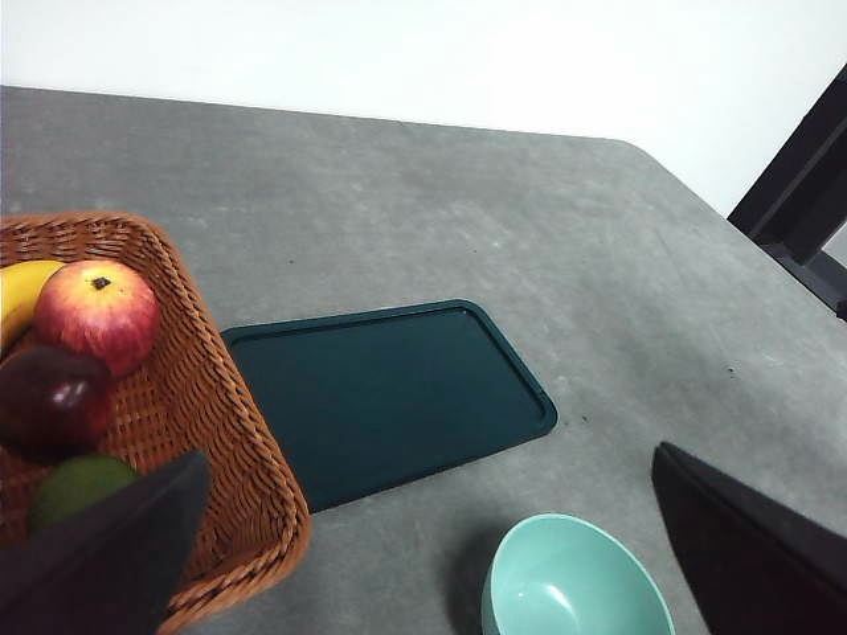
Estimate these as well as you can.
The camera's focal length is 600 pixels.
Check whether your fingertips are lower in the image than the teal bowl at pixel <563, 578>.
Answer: No.
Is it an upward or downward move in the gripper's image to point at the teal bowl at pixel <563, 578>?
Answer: Down.
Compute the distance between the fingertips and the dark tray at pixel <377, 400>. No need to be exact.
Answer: 36 centimeters.
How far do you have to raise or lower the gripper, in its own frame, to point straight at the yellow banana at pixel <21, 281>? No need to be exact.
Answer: Down by 4 centimeters.
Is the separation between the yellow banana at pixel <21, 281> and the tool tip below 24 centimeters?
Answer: No.
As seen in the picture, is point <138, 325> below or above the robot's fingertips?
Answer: Above.
